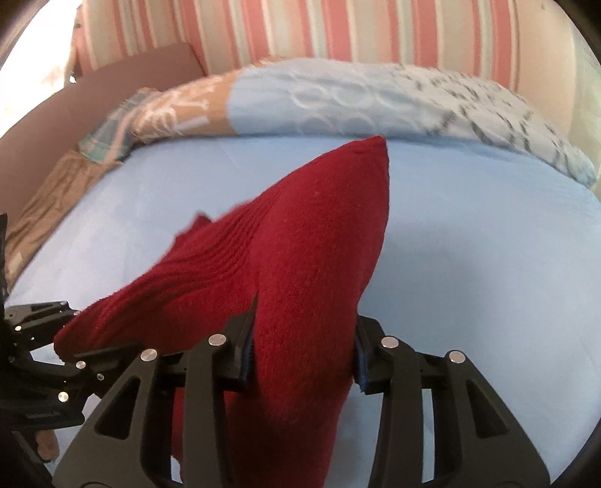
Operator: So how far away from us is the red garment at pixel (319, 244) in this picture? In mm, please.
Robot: Estimated at 95 millimeters.
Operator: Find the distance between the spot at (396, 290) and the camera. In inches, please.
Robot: Somewhere near 8.7 inches.
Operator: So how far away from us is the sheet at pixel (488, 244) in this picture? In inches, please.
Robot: It's about 9.4 inches away.
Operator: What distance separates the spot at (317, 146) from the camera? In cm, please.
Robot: Approximately 47.8 centimeters.
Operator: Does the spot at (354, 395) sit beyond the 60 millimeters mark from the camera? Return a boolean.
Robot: True
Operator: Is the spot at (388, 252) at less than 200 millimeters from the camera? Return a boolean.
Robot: False
